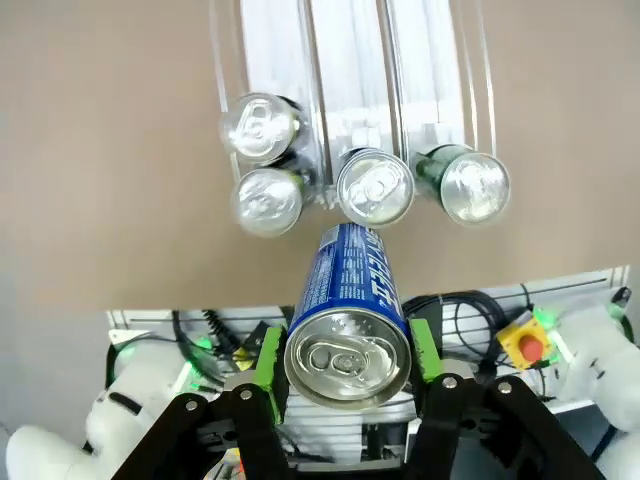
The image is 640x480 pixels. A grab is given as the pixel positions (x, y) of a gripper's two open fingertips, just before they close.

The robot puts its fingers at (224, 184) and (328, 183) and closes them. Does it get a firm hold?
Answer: Yes

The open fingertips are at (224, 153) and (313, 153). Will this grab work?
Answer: Yes

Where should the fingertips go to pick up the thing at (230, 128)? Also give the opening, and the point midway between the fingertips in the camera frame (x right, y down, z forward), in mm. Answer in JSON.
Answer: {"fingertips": [[232, 165], [311, 156]], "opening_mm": 65, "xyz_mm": [-39, -67, 283]}

